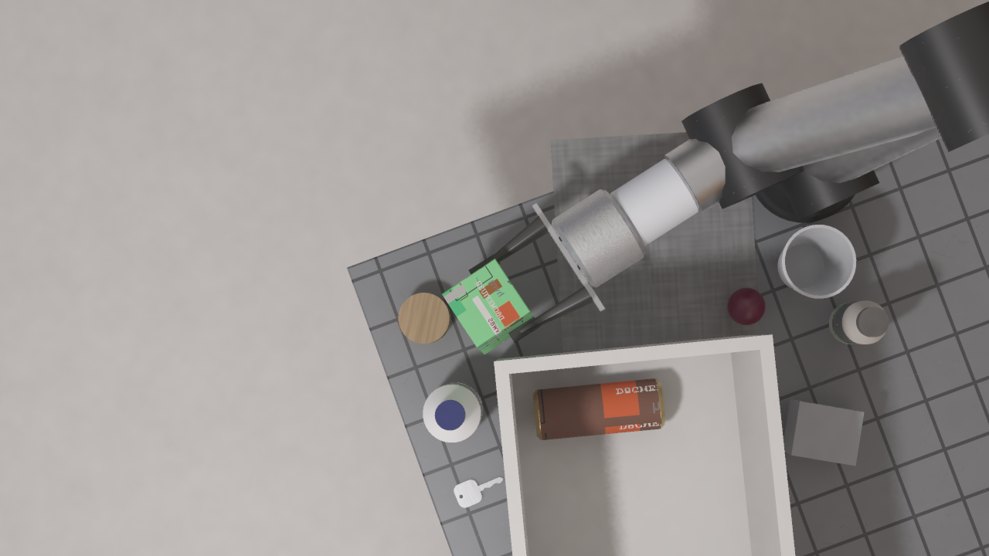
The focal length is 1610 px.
Q1. What's the distance between the cylinder at <424, 318> and the can at <599, 409>? A rough figure will do. Say it as you would aloud.
A1. twenty-one centimetres

Q2. Check whether the distance from the camera to the can at <599, 409> is below 70 centimetres. Yes or no?
A2. no

Q3. Compare the depth of the cylinder at <424, 318> and point <432, 531>. Which is farther?
A3. point <432, 531>

